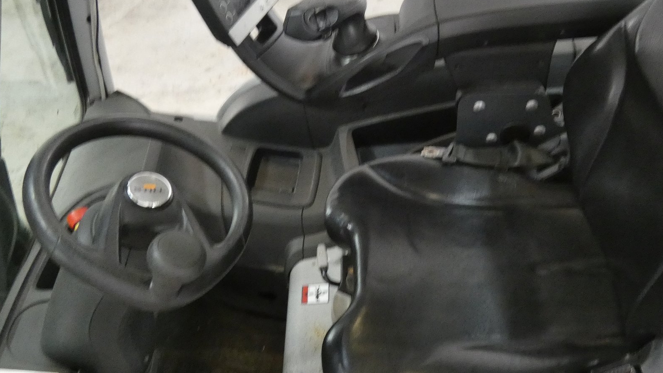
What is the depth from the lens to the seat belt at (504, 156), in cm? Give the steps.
Edge pixels: (421, 155), (568, 143)
Actual size across the view: about 25.3 cm
Apparent size = sqrt((568 - 421)^2 + (155 - 143)^2) = 147 px
Focal length: about 580 px
Distance = focal length * actual size / apparent size = 580 * 25.3 / 147 = 99.8 cm
